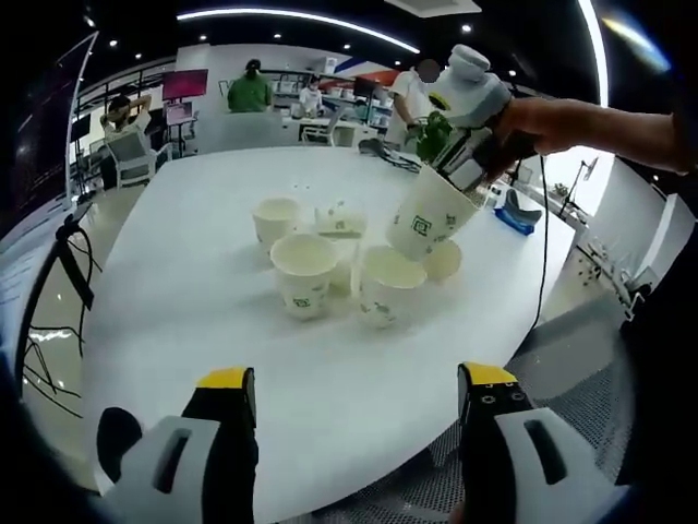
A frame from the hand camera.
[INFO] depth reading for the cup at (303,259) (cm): 24.6
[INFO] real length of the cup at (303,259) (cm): 9.7
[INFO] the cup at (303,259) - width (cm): 5.9
